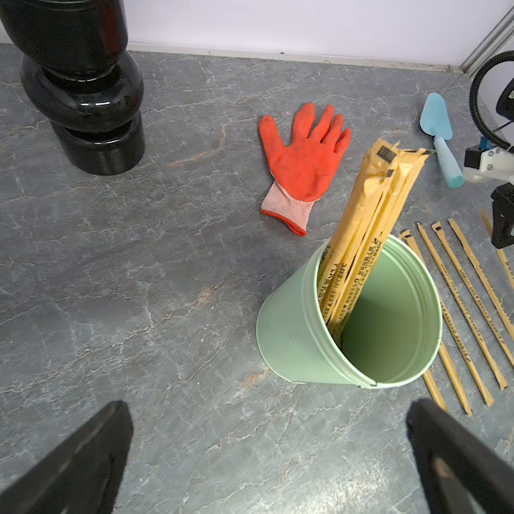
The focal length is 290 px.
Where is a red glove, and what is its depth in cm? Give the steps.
Location: (304, 163)
Endpoints: (263, 145), (332, 178)
Apparent size = √((332 − 263)² + (178 − 145)²) = 76 px
Physical size ≈ 11.0 cm
Depth = focal length × physical size ÷ apparent size = 290 × 11.0 ÷ 76 = 42.0 cm
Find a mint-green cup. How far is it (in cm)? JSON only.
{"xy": [395, 322], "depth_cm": 25.0}
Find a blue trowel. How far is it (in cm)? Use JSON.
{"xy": [436, 125], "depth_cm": 54.2}
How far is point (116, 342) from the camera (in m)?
0.287
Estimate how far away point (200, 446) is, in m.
0.276
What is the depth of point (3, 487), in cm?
23.1
